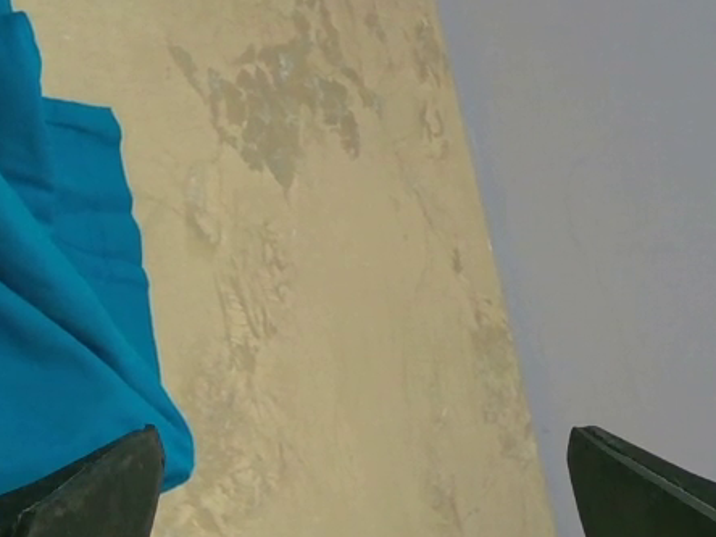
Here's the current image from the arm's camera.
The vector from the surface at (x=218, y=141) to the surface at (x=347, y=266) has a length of 135mm.
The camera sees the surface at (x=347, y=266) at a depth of 513mm.
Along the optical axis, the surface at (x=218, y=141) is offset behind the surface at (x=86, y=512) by 335mm.
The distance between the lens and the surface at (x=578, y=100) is 621mm.
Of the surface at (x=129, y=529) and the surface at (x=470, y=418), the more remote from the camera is the surface at (x=470, y=418).
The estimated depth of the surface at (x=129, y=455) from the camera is 118mm.
